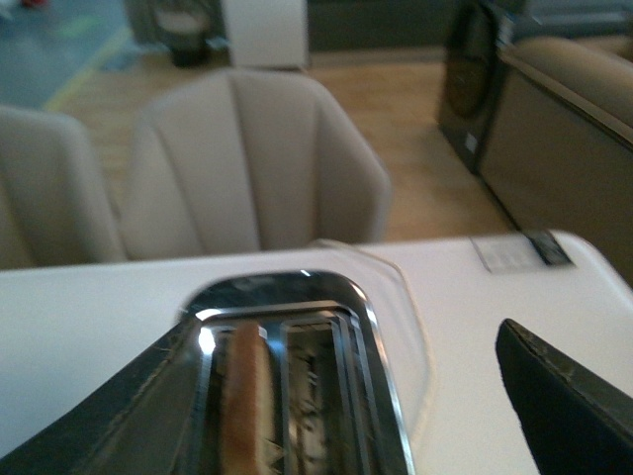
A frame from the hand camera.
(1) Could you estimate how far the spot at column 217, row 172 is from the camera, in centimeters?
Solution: 75.2 cm or so.
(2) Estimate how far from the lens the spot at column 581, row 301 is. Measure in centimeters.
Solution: Around 54.2 cm.
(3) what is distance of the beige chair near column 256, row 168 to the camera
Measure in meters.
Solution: I'd estimate 0.784 m.
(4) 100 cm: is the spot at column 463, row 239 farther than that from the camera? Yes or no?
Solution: No.
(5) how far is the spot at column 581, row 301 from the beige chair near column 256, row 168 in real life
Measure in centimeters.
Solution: Straight line: 58.9 cm.
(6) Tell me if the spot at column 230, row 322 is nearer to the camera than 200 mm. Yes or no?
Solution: No.
